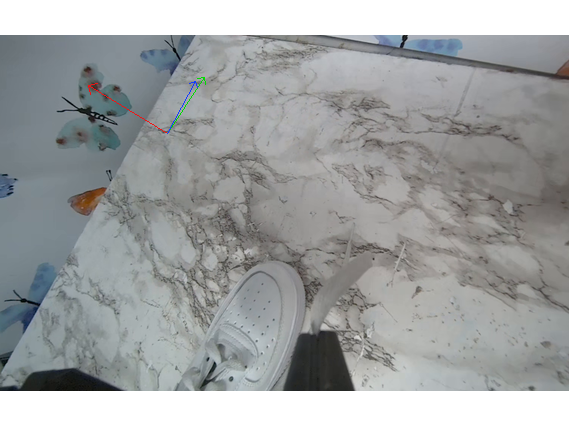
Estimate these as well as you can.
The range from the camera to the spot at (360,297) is 0.270 metres.
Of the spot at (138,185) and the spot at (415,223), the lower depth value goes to the spot at (415,223).
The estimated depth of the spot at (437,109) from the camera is 0.284 metres.
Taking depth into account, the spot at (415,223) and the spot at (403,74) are 0.188 metres apart.
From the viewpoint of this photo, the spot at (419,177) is 0.274 metres away.
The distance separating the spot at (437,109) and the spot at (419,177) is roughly 0.084 metres.
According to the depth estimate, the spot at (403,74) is 0.313 metres from the camera.
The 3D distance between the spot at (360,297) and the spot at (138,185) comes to 0.414 metres.
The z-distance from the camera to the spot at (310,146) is 0.345 metres.
